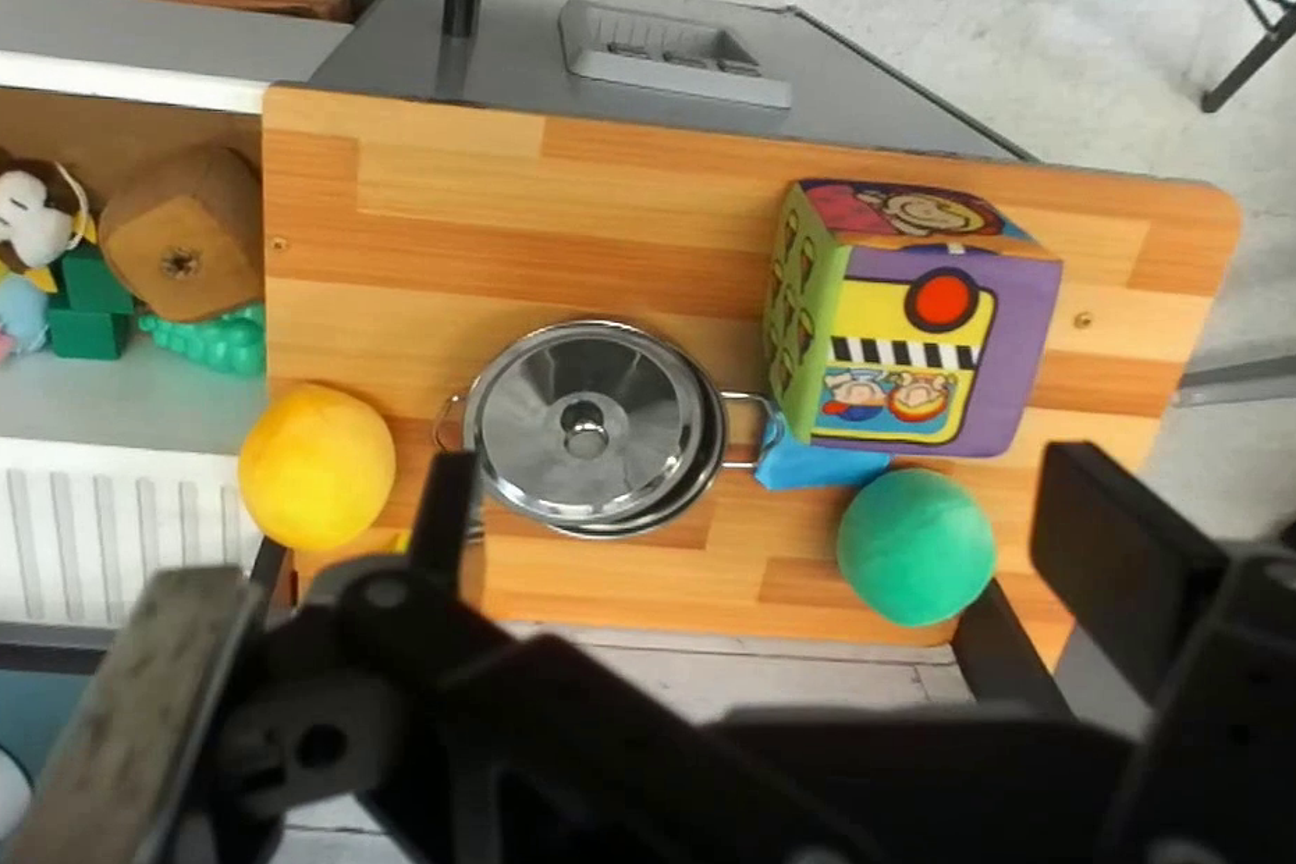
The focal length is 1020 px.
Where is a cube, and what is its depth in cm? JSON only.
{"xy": [915, 285], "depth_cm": 35.0}
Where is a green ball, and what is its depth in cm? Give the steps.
Position in the image: (915, 533)
Edges: (867, 485), (963, 608)
Span in pixels = sqrt((963 - 867)^2 + (608 - 485)^2) = 156 px
True span ≈ 6.3 cm
Depth = focal length * true span / span in pixels = 1020 * 6.3 / 156 = 41.2 cm
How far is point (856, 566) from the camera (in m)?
0.44
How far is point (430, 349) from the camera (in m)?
0.43
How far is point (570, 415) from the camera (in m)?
0.41
